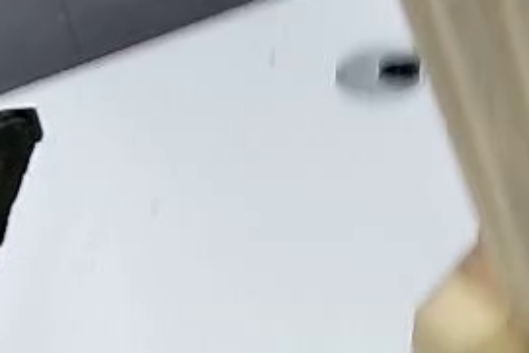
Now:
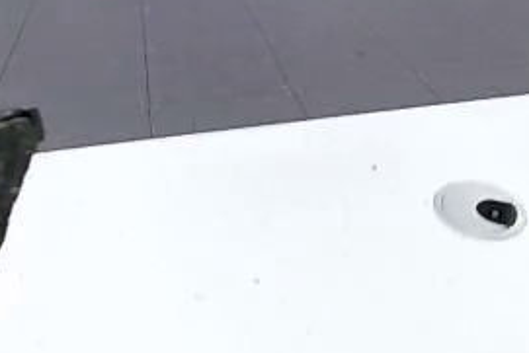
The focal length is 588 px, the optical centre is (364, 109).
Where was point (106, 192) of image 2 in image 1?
out of view
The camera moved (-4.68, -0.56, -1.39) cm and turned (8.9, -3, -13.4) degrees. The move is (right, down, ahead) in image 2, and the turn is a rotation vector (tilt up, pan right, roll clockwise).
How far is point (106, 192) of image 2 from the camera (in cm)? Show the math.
Same point in image 1: out of view, so can't triangulate
Depth ≈ 38.1 cm
